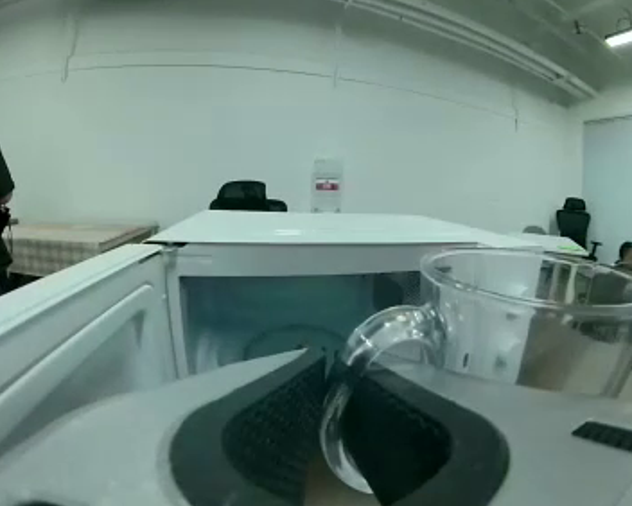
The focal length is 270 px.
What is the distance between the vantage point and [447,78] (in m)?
2.336

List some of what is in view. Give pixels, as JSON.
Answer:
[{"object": "cup", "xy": [543, 318]}]

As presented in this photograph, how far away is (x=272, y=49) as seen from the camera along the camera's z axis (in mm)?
1989

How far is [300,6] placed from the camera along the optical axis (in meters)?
1.918

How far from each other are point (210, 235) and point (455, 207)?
9.631 feet

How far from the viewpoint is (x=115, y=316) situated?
0.477ft

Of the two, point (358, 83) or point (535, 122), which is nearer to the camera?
point (358, 83)

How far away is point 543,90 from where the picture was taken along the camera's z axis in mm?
2624

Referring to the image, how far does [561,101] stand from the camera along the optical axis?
2.730 meters

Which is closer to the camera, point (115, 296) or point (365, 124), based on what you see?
point (115, 296)

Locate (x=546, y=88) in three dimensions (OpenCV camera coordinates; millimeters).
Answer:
(3237, -2209, 2631)

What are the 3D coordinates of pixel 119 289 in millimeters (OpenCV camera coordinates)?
(-122, 26, 150)

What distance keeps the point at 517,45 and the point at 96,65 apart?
13.409 feet

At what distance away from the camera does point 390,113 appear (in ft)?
7.592

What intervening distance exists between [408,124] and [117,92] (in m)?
2.729

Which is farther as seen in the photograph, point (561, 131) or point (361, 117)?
point (561, 131)

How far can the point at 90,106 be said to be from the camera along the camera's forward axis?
1.809 meters

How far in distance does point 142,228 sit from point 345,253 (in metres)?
2.174
